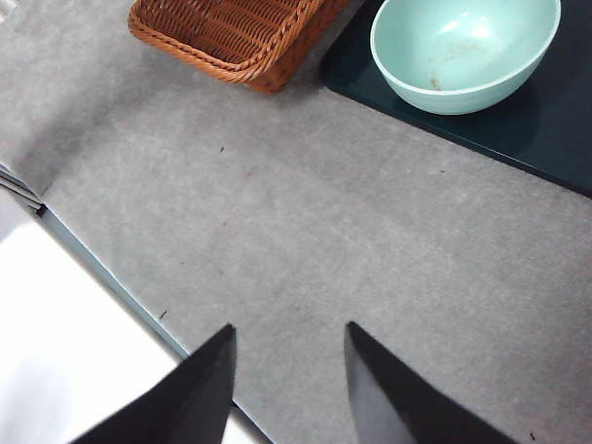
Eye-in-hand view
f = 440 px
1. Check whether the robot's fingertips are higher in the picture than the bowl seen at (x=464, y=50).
No.
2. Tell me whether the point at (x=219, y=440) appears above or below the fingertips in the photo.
The point at (x=219, y=440) appears below the fingertips in the photo.
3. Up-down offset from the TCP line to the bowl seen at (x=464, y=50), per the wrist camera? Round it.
8 centimetres up.
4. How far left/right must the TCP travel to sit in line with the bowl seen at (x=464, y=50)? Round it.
Maybe 14 centimetres right.
